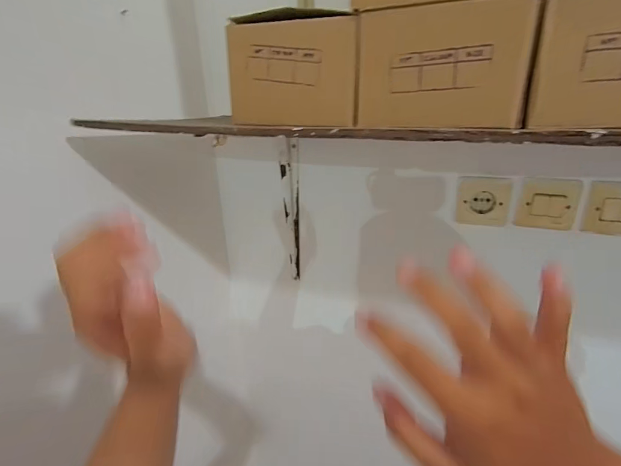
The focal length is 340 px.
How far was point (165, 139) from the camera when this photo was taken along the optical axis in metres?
0.627

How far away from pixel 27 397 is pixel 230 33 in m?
0.506

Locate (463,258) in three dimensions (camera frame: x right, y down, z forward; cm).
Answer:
(26.2, 4.4, 58.1)

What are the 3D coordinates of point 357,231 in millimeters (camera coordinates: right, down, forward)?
(92, -3, 655)

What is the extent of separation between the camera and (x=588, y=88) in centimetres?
25.4

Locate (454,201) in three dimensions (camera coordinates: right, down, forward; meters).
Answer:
(0.243, -0.053, 0.570)

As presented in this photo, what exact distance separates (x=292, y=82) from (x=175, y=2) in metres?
0.392

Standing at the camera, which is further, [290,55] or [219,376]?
[219,376]

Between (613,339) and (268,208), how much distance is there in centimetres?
84.5

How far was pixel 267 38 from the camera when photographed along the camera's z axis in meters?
0.334

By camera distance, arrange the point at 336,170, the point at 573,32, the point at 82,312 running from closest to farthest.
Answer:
the point at 82,312 → the point at 573,32 → the point at 336,170

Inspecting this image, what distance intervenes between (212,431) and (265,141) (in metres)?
0.697

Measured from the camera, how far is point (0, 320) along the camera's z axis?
1.247ft

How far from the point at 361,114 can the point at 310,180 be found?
1.113 feet

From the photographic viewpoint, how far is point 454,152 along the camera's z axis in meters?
0.548

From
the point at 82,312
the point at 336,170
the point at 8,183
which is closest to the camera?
the point at 82,312

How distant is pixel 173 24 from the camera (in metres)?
0.575

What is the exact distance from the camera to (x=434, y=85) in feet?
0.957

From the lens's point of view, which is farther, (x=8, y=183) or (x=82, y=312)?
(x=8, y=183)

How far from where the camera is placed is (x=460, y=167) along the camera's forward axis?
0.553m

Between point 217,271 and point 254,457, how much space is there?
3.162 ft

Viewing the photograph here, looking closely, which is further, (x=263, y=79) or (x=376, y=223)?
(x=376, y=223)

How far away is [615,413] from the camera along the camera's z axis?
0.767 metres
